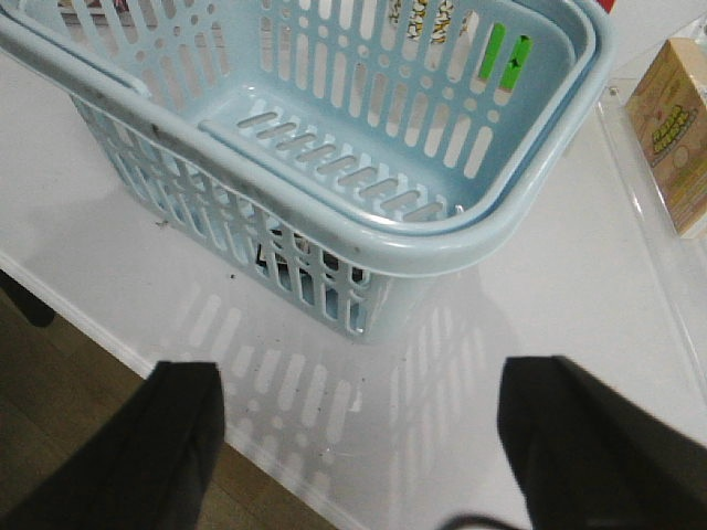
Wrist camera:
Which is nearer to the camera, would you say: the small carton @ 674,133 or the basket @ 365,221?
The basket
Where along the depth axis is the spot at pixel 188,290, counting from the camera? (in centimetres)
40.6 centimetres
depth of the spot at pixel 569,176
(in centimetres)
49.5 centimetres
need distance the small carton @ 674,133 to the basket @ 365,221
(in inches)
14.5 inches
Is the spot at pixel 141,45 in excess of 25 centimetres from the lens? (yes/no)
Yes
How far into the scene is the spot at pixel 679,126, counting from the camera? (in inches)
17.9 inches
